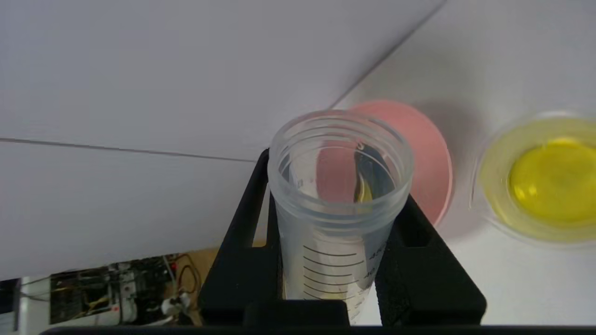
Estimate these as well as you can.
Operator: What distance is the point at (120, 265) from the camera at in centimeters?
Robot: 239.3 cm.
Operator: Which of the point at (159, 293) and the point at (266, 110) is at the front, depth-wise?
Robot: The point at (266, 110).
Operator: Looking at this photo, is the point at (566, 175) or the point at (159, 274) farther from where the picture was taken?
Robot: The point at (159, 274).
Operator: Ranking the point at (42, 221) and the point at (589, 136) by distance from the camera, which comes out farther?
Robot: The point at (42, 221).
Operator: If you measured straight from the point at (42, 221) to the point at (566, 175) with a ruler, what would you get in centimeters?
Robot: 58.3 cm.
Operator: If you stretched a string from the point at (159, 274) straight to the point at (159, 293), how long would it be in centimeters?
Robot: 15.4 cm.
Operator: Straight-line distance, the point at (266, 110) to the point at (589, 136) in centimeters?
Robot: 30.9 cm.
